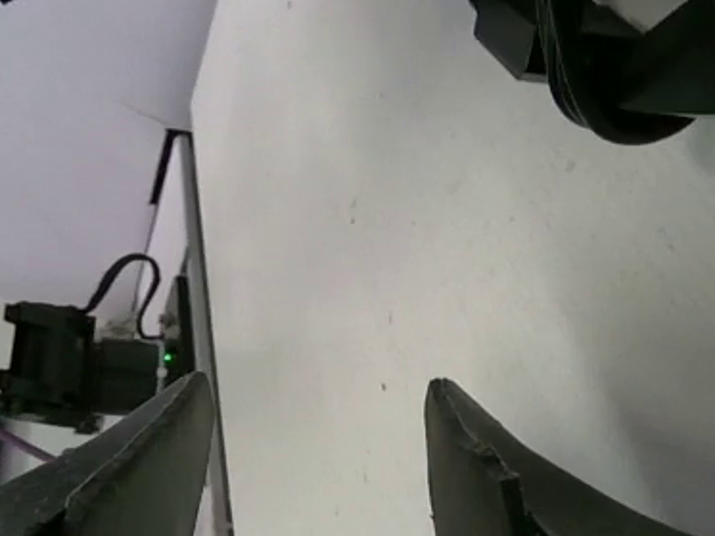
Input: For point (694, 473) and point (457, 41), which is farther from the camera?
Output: point (457, 41)
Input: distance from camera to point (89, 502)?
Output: 0.08 m
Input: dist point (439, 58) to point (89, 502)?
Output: 0.22 m
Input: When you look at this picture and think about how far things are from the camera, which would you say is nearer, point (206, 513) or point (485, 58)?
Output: point (485, 58)
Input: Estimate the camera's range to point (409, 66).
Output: 0.29 m
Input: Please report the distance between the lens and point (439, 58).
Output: 0.27 m
